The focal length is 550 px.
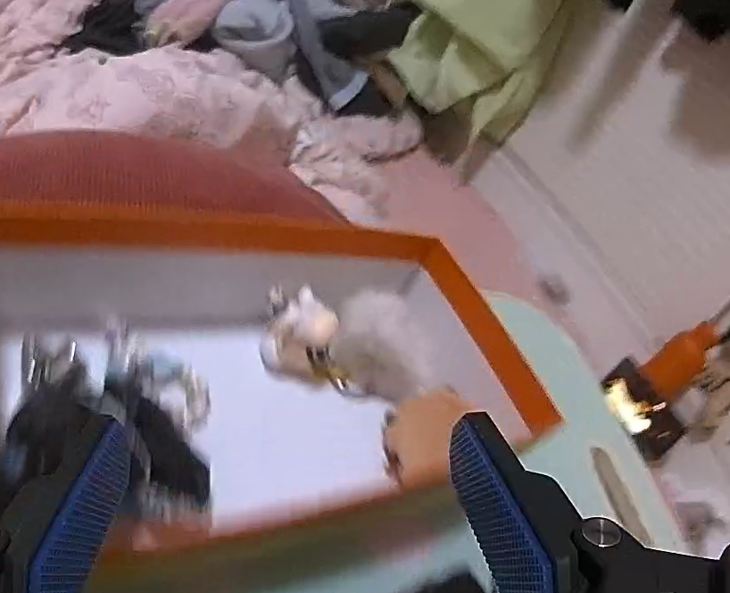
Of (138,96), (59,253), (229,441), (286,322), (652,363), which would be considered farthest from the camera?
(652,363)

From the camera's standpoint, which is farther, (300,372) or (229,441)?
(300,372)

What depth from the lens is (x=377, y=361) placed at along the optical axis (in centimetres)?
27.2

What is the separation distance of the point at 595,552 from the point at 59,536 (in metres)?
0.083

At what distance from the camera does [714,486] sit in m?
0.690

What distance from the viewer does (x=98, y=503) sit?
0.295 feet

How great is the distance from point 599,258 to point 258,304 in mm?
823

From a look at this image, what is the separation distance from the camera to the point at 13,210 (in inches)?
6.75

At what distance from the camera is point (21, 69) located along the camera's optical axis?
58.1 cm

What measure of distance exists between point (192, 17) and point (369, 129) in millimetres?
364

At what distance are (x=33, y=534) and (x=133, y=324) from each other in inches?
7.26

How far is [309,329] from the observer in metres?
0.258

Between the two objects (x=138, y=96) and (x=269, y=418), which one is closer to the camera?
(x=269, y=418)

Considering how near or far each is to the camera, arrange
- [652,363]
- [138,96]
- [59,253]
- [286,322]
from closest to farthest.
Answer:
[59,253] → [286,322] → [138,96] → [652,363]

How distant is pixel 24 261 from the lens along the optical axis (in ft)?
0.612

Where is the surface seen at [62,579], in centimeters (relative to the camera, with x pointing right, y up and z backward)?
(-4.6, -4.6, -7.0)

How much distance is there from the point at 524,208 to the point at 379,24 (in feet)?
1.491

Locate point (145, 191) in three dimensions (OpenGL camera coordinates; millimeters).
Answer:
(-127, 61, -300)

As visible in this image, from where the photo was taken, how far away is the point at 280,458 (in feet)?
0.761

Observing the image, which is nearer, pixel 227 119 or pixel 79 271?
pixel 79 271

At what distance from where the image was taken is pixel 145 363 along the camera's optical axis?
22.9cm

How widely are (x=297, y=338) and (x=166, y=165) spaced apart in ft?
0.493

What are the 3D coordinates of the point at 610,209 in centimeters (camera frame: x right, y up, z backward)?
(44.7, 15.0, -91.8)
